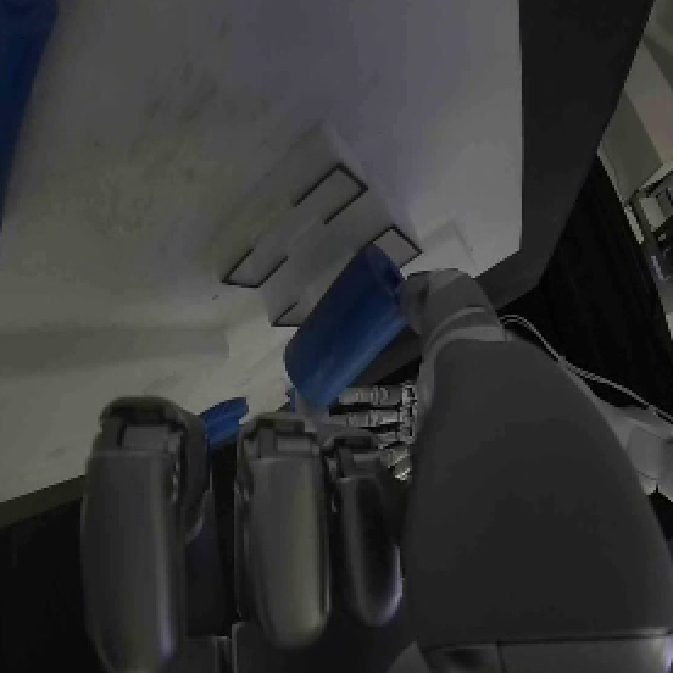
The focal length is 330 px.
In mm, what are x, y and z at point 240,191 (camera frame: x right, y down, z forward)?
(-32, -38, 103)

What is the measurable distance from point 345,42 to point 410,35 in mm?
19

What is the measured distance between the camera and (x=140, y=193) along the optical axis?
0.084 m

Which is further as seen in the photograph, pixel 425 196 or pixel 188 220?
pixel 425 196

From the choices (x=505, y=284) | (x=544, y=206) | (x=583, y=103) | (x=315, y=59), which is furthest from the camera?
(x=505, y=284)

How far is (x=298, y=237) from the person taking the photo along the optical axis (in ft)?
0.392

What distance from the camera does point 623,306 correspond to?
1008 millimetres

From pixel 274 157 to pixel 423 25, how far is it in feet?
0.174

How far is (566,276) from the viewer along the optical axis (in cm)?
114.2

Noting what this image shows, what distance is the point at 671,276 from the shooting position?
0.919m

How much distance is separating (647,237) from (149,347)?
1.663 metres

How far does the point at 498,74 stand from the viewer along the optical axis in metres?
0.099

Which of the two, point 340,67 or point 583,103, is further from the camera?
point 583,103

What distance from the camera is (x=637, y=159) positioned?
2.926ft

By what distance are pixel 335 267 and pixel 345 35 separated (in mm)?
78

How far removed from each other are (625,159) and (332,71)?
1.561 metres

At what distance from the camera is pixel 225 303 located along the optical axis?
0.157 metres

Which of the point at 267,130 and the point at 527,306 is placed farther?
the point at 527,306

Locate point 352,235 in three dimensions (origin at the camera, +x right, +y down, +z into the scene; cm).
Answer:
(0.6, -3.2, 12.7)

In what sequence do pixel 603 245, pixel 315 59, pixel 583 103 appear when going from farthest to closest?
1. pixel 603 245
2. pixel 583 103
3. pixel 315 59

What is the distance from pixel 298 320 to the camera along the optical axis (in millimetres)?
161

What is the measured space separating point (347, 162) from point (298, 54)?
0.032 meters

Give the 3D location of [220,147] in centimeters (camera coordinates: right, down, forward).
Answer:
(-3.3, -4.2, 8.6)
